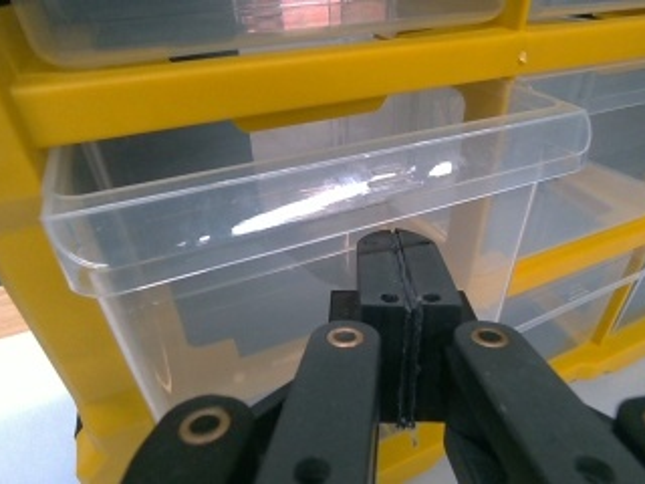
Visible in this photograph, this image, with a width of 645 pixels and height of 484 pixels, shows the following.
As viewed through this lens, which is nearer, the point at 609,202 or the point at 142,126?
the point at 142,126

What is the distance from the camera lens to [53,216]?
8.1 cm

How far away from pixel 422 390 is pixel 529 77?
96 millimetres

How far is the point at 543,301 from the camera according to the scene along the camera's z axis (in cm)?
19.1

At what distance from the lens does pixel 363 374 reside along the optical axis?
0.065 metres

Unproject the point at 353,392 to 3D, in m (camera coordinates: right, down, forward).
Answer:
(0.004, 0.021, 0.061)

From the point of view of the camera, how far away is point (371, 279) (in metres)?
0.091

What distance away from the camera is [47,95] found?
8.2 centimetres

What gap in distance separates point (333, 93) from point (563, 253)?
0.142 meters

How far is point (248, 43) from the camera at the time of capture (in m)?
0.098

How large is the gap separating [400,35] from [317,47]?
2.5cm

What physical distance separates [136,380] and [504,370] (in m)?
0.099

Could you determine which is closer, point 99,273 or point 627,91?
point 99,273

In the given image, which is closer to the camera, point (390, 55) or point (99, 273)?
point (99, 273)

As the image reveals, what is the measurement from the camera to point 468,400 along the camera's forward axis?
2.63 inches

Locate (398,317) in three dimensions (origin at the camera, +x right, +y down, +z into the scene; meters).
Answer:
(0.014, 0.014, 0.082)

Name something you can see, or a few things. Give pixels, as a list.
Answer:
- clear drawer [323, 202]

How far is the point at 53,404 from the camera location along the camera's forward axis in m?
0.276
